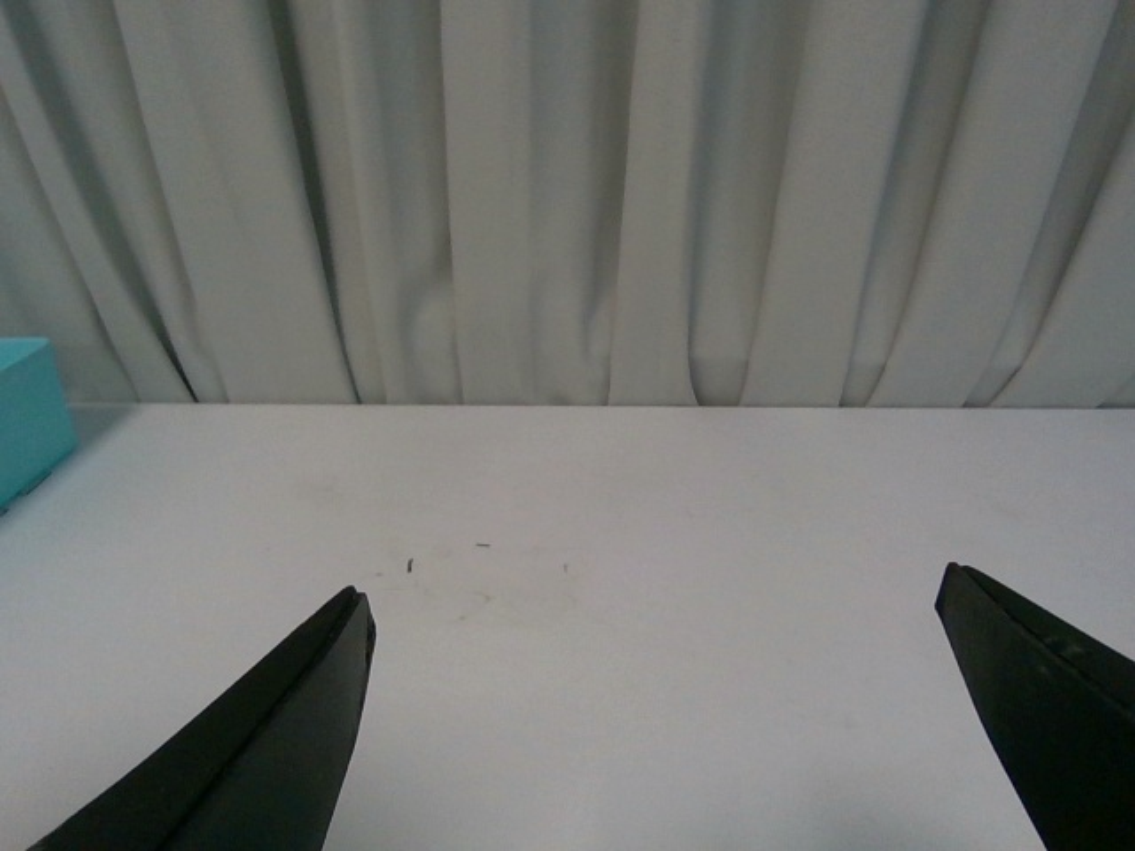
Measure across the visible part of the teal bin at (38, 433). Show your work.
True size ≈ 11.5 cm
Edges: (38, 339), (38, 483)
Size in pixels = 483 - 339 = 144 px
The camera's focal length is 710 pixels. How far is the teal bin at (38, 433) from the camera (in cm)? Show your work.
Distance = focal length · true size / size in pixels = 710 · 11.5 / 144 = 56.7 cm
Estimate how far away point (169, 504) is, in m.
0.56
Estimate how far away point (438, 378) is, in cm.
67.6
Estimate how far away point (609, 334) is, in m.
0.64
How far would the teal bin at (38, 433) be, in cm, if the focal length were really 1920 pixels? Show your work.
Distance = focal length · true size / size in pixels = 1920 · 11.5 / 144 = 153.3 cm
